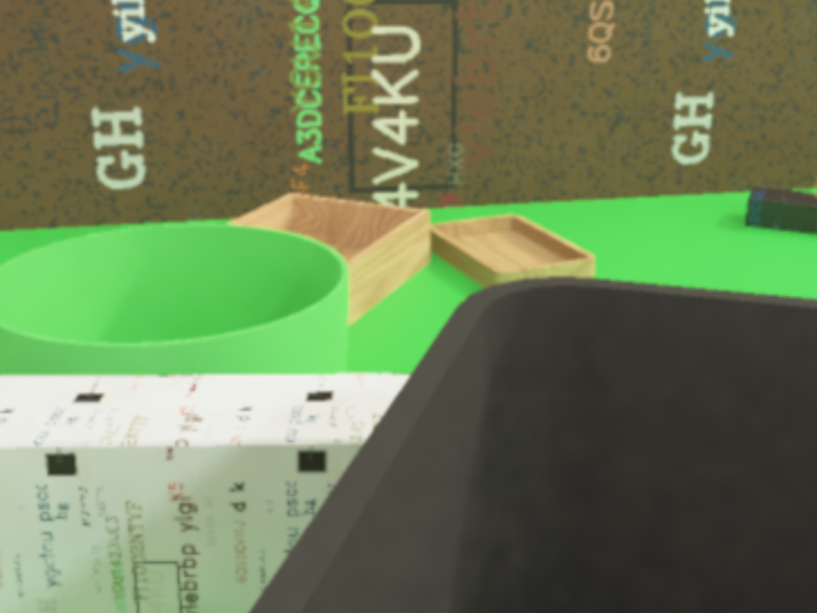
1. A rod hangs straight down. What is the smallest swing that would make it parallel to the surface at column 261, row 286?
3 deg
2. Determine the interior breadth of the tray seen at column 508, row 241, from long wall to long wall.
47 mm
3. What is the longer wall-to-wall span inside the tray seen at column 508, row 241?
75 mm
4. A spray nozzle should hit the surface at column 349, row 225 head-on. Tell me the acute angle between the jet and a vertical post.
90 deg
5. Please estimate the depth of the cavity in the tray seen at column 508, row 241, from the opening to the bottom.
8 mm
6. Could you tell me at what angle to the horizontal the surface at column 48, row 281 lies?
89 deg
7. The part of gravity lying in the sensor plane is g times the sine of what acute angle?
69 deg
